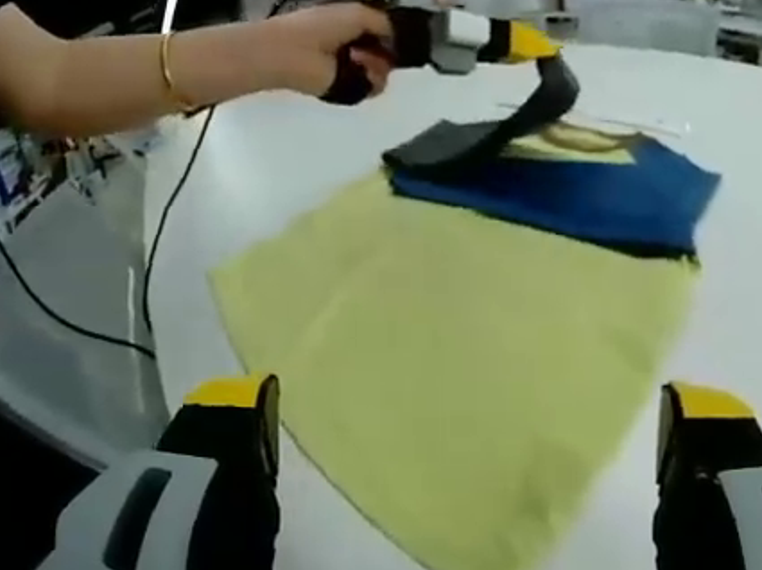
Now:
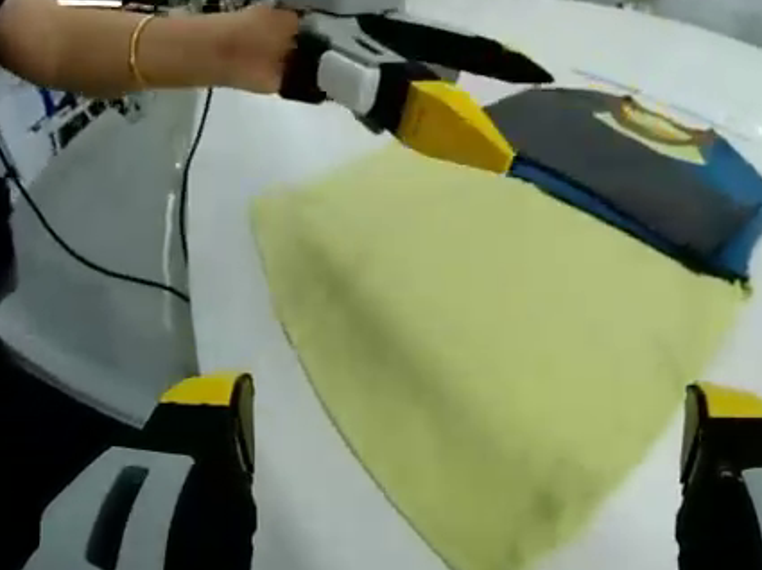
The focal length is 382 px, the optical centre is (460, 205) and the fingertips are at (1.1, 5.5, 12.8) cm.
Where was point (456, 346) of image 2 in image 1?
[416, 366]
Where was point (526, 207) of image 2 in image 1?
[468, 231]
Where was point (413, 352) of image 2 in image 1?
[376, 376]
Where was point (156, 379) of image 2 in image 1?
[127, 426]
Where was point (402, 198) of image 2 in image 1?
[348, 243]
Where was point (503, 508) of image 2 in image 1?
[486, 514]
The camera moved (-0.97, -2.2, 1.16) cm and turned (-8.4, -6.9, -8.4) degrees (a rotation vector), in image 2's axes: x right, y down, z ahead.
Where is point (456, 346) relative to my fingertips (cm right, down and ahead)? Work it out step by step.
In image 1: (416, 366)
Lens distortion: small
Corrected for the turn = (416, 366) rotated by (8.4, 6.9, 8.4) degrees = (445, 298)
Shift in y = 298 − 346 = -48 px
Pixels from centre = 298 − 205 = 93 px
Depth = (focal length × move down − pixels from centre × move ahead) / shift = (382 × (-2.2) − 93 × 1.16) / (-48) = (-840.4 − 107.88) / (-48) = -948.28 / (-48) = 19.8 cm
Right of the camera ≈ -0.2 cm
Down from the camera ≈ 7.7 cm
Offset = (right, down, depth) − fingertips = (-0.2, 7.7, 19.8) − (1.1, 5.5, 12.8) = (-1.3, 2.2, 7.0) cm
Is that point where the fingertips would close? no
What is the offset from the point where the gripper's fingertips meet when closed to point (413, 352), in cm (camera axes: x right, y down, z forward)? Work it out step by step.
In image 1: (376, 376)
Lens distortion: too large to triangulate
Depth by eye ≈ 20.7 cm
Right of the camera ≈ -2.7 cm
Down from the camera ≈ 8.4 cm
Offset = (right, down, depth) − fingertips = (-2.7, 8.4, 20.7) − (1.1, 5.5, 12.8) = (-3.8, 2.9, 7.9) cm
Is that point where the fingertips would close? no
